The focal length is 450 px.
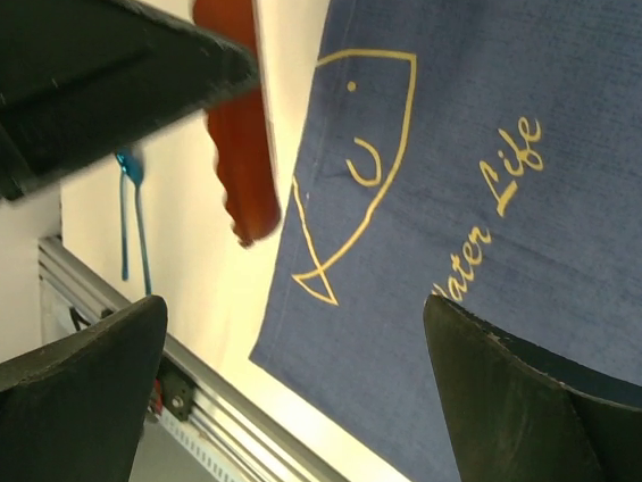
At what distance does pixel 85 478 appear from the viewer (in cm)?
9.1

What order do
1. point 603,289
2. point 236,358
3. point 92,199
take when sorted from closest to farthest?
point 603,289, point 236,358, point 92,199

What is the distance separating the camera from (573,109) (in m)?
0.25

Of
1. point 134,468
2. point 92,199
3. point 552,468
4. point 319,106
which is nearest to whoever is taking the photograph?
point 552,468

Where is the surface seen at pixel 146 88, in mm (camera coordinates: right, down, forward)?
(-50, -44, 126)

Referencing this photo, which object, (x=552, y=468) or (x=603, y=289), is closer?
(x=552, y=468)

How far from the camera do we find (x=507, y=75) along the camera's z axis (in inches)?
10.33

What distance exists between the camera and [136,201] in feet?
1.73

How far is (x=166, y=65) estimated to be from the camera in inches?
5.06

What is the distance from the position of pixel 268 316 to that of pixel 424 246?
7.22 inches

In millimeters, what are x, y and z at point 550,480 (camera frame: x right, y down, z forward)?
(40, 41, 78)

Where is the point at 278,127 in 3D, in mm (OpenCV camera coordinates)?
(-36, -96, 376)

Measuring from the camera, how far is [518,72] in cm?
25.8

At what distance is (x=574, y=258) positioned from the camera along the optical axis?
26.6 centimetres

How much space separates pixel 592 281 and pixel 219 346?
0.37 m

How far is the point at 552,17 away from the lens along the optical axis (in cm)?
24.3

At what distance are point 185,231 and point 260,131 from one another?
1.150ft

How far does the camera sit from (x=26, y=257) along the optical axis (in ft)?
2.39

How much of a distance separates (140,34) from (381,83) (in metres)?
0.21

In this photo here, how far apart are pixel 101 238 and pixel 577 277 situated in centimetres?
56.5

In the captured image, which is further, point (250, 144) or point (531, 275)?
point (531, 275)

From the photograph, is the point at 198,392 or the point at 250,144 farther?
the point at 198,392

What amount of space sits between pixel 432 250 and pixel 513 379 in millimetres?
231
